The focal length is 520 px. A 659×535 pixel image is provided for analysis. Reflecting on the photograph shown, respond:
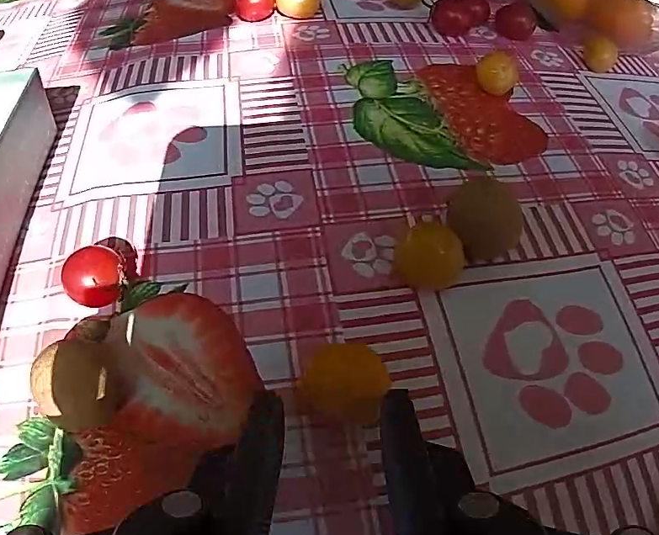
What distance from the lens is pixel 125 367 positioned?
5.59 inches

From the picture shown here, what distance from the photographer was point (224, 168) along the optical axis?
19.2cm

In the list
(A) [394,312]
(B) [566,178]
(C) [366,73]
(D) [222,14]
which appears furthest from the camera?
(D) [222,14]

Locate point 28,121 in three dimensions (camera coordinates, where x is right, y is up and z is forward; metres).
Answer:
(-0.118, 0.057, 0.173)

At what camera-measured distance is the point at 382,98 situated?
0.720 ft

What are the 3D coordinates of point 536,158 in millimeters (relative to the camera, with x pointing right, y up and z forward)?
(86, 45, 201)

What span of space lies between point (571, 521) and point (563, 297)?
74 millimetres

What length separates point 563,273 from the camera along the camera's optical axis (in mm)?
166

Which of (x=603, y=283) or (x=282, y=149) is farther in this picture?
(x=282, y=149)

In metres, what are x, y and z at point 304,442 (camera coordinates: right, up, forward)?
(-0.007, -0.046, 0.131)

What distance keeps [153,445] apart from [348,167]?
0.12 m

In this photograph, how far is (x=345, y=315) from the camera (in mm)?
155

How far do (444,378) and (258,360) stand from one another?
0.05 metres

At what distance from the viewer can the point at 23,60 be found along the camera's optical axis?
0.25 m

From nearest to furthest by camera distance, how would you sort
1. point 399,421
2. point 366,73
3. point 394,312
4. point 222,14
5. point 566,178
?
point 399,421
point 394,312
point 566,178
point 366,73
point 222,14

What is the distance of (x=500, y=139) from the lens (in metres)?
0.21

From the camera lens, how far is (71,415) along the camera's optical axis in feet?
0.39

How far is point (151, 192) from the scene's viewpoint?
0.18 meters

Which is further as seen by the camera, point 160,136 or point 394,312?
point 160,136

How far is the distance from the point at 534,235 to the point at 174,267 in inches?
4.92

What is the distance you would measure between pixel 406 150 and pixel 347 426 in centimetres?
11.2

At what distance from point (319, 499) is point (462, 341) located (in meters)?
0.06

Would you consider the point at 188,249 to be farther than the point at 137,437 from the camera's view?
Yes
